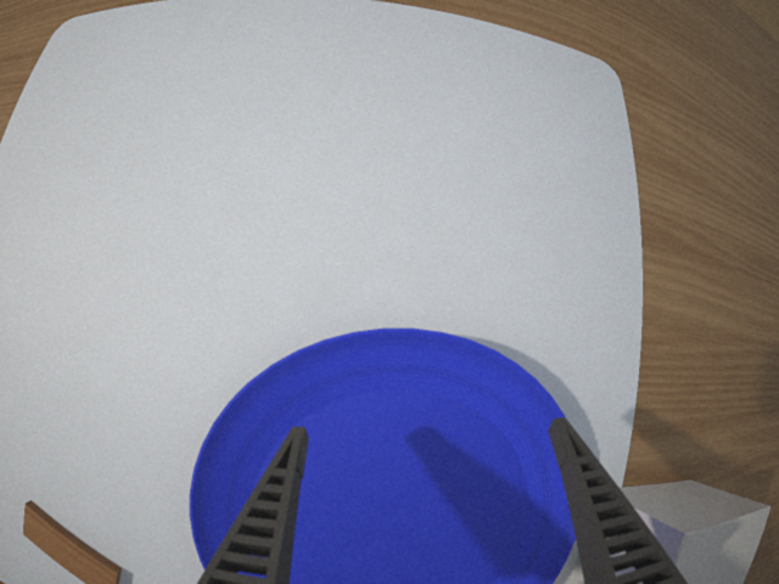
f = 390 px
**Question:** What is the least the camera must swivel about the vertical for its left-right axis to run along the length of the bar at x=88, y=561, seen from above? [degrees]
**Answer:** 23

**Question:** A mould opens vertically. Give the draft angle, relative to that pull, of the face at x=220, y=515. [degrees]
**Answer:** 69

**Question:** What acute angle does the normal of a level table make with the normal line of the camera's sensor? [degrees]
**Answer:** 9

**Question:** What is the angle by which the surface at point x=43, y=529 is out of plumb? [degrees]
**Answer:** 90

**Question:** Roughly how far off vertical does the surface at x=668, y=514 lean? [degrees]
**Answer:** 0

